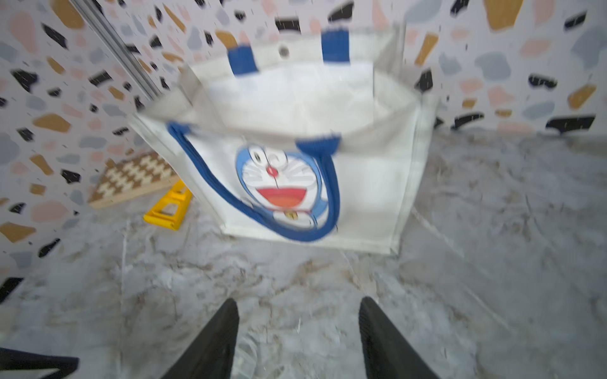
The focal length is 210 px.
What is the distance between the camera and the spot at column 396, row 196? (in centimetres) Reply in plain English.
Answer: The spot at column 396, row 196 appears at a camera distance of 23.8 cm.
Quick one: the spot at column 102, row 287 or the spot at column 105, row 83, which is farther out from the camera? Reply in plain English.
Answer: Of the spot at column 105, row 83 and the spot at column 102, row 287, the one with the larger depth is the spot at column 105, row 83.
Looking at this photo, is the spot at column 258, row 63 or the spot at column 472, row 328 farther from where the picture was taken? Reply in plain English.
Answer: Ranking the spot at column 258, row 63 and the spot at column 472, row 328 by depth, the farther comes out as the spot at column 258, row 63.
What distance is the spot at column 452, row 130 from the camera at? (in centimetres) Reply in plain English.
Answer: In this image, the depth of the spot at column 452, row 130 is roughly 44.7 cm.
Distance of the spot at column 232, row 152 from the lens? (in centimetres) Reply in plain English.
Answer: In camera coordinates, the spot at column 232, row 152 has a depth of 24.8 cm.
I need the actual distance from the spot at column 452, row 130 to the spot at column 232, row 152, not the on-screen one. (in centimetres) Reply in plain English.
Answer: From the spot at column 452, row 130 to the spot at column 232, row 152 it is 45.4 cm.
